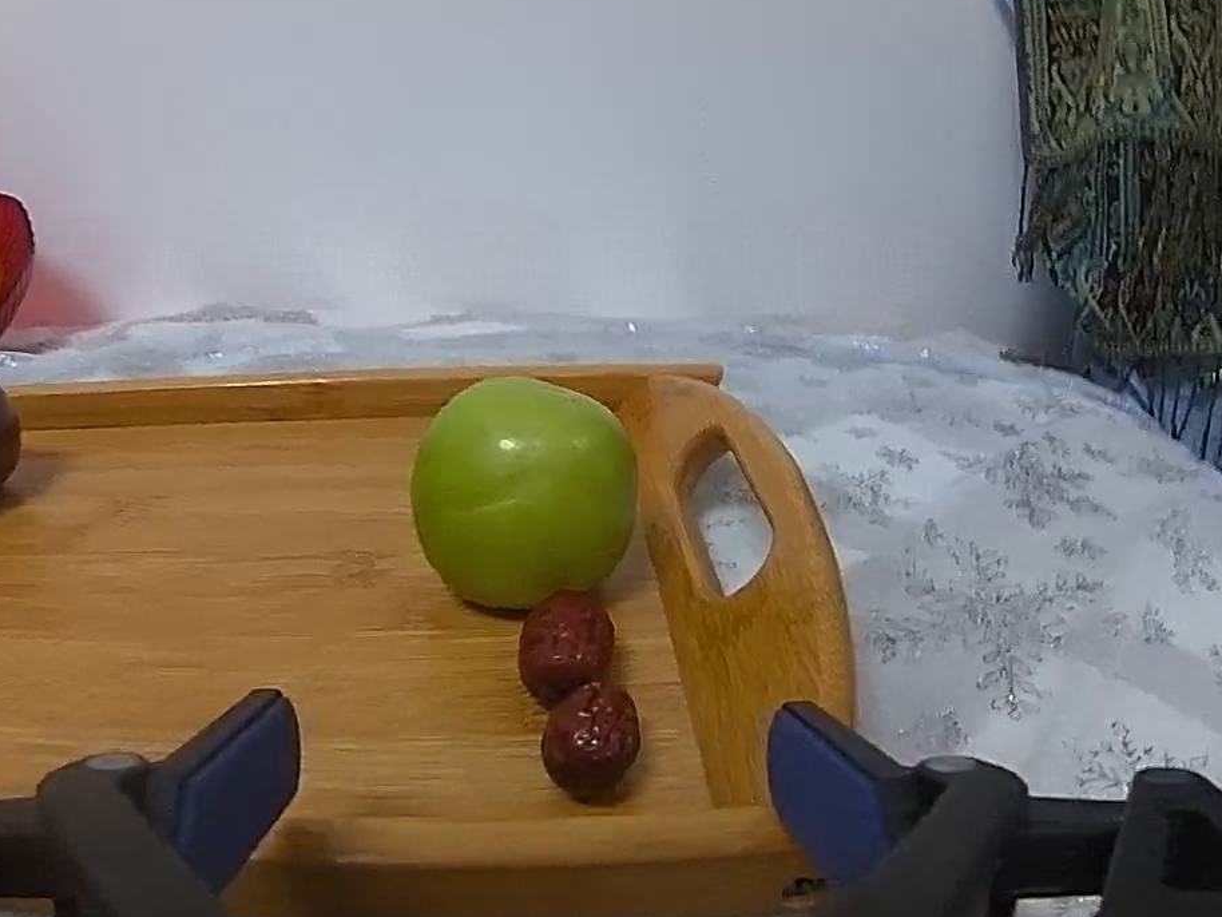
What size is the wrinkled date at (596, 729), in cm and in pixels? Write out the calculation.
Actual span ~ 2.3 cm
Edges: (560, 786), (623, 690)
Span in the image = sqrt((623 - 560)**2 + (786 - 690)**2) = 115 px
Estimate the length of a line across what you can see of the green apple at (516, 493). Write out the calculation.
Actual span ~ 5.7 cm
Edges: (411, 493), (635, 493)
Span in the image = 635 - 411 = 224 px
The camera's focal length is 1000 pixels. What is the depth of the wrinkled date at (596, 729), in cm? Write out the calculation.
Distance = focal length * actual span / span in the image = 1000 * 2.3 / 115 = 20.0 cm
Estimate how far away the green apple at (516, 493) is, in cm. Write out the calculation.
Distance = focal length * actual span / span in the image = 1000 * 5.7 / 224 = 25.4 cm
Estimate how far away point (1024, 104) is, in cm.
63.6
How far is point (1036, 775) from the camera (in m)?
0.20
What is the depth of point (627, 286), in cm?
71.5
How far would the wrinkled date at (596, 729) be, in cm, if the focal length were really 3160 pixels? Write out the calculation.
Distance = focal length * actual span / span in the image = 3160 * 2.3 / 115 = 63.2 cm
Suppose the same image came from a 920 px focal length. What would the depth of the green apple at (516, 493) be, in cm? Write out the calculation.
Distance = focal length * actual span / span in the image = 920 * 5.7 / 224 = 23.4 cm
